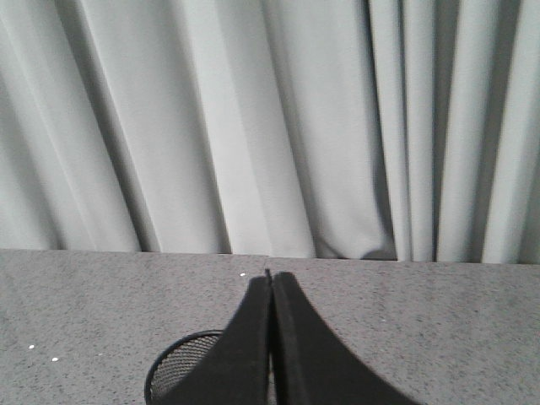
the point at 292,256 distance from lens:
0.60 m
the point at 402,326 ↔ the point at 71,264 distance:
0.49 m
spatial distance the point at 252,197 to the point at 200,274:
0.13 m
camera-to-point at 252,197 distance:
0.56 m
the point at 223,103 camera distance:
0.51 m
camera range to the point at 402,326:
0.46 m
depth of the point at 200,274:
0.58 m
